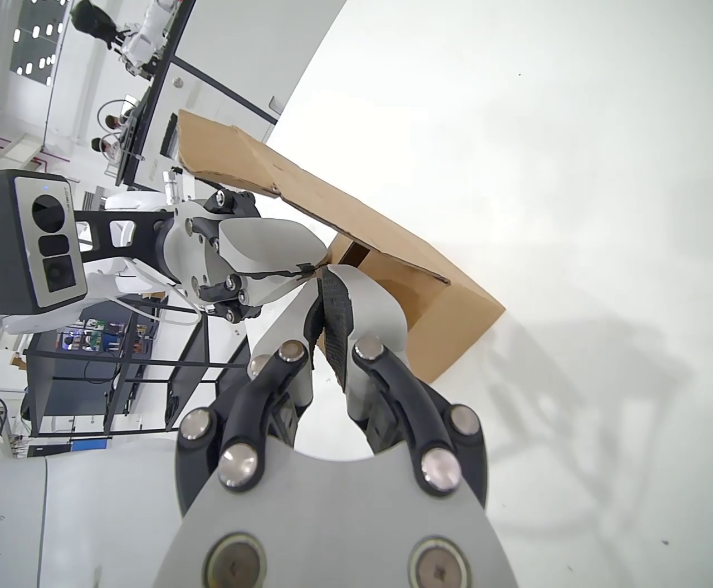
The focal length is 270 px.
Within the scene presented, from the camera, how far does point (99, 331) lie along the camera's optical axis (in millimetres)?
3970

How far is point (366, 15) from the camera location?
0.376m

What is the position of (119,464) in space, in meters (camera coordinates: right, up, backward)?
(-0.279, -0.224, -0.290)

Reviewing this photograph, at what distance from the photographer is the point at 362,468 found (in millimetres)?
57

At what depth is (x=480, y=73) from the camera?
0.711 feet

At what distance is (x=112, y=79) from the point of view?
5.056 m

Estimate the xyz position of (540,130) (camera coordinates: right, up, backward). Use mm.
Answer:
(126, 99, -172)

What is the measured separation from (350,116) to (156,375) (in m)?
3.621

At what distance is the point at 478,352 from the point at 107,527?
40.2 cm

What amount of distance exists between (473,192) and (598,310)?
0.367ft

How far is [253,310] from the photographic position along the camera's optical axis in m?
0.177

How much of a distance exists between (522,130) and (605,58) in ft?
0.203

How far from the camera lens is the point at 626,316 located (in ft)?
0.403

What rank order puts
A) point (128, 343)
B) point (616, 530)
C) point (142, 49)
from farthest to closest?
point (142, 49), point (128, 343), point (616, 530)

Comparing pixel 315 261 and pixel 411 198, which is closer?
pixel 315 261

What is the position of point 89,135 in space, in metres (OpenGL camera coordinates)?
(-5.786, 3.121, -5.388)

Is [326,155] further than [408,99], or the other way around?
[326,155]

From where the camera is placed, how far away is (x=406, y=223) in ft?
0.783

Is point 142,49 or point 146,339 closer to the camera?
point 142,49

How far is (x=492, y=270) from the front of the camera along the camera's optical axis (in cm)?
17.6

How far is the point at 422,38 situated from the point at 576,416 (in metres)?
0.368

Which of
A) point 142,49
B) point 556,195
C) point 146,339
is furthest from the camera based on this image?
point 146,339

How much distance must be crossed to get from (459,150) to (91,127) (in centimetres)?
835.0
